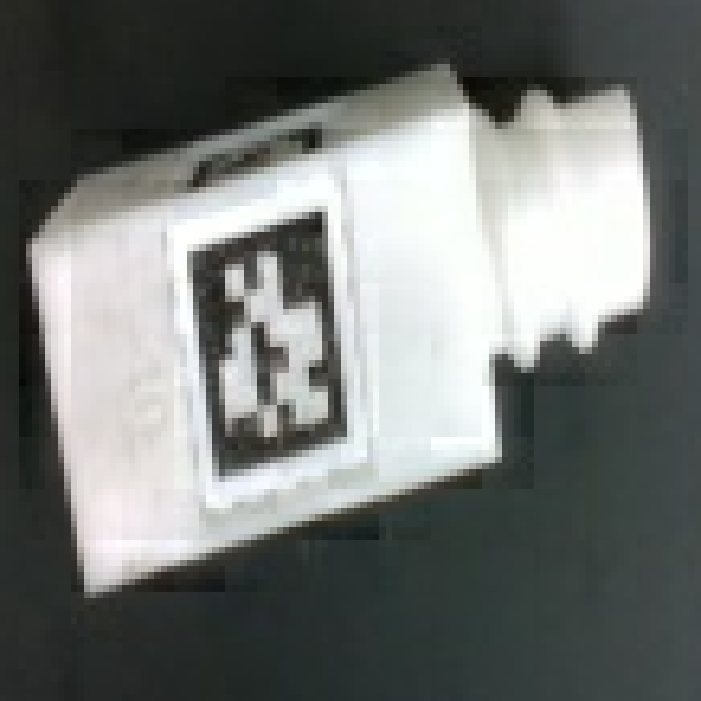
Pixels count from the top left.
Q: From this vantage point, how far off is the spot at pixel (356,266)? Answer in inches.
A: The depth is 5.8 in.
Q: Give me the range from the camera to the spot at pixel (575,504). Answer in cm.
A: That's 18.4 cm.
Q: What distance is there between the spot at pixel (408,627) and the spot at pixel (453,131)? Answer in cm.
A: Just about 6.3 cm.
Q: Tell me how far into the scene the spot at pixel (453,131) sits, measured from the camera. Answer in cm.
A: Its depth is about 14.4 cm.
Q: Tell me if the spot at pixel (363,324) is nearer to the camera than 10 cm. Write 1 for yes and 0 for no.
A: 0
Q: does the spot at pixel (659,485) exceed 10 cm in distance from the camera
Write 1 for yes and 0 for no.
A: 1
